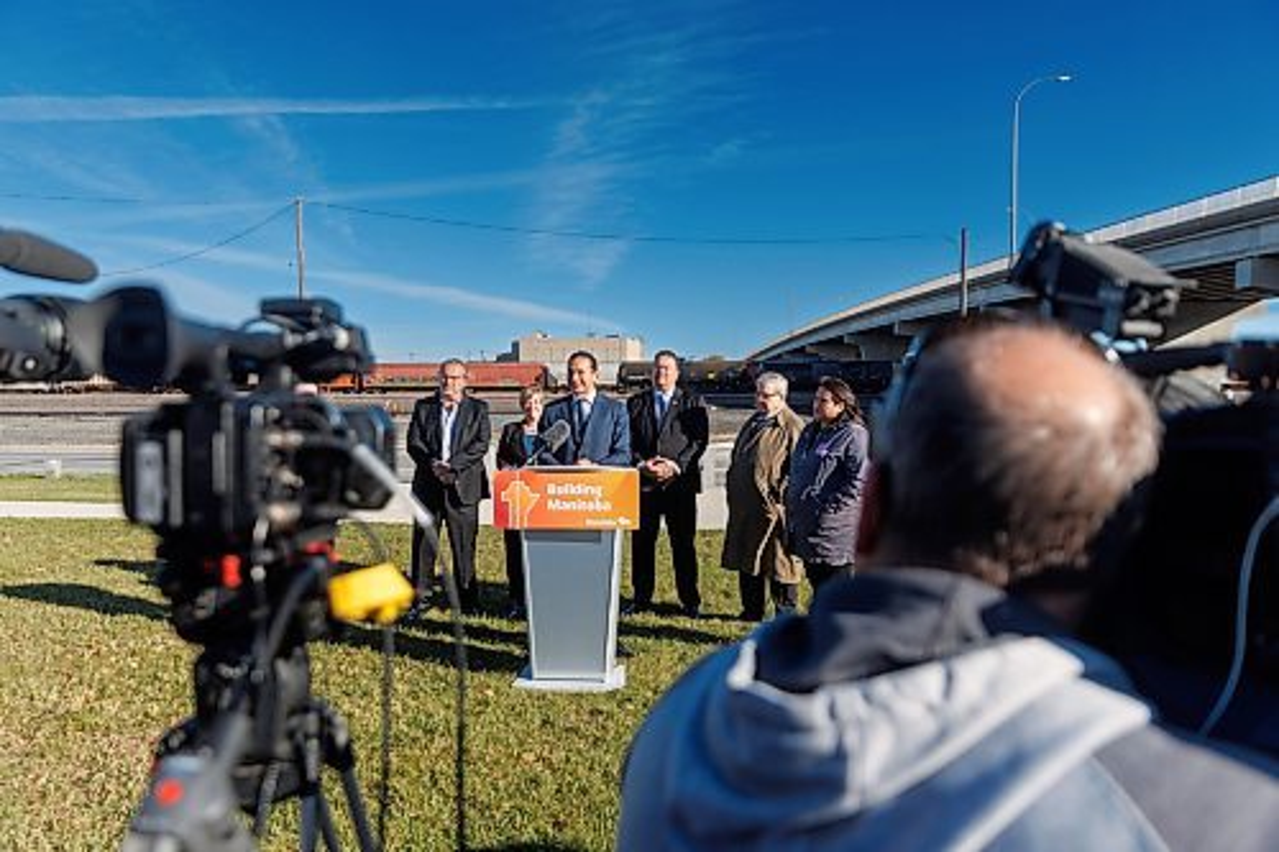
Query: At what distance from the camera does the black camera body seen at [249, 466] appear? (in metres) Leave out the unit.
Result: 1.29
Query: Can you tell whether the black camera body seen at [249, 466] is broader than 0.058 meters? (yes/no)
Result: Yes
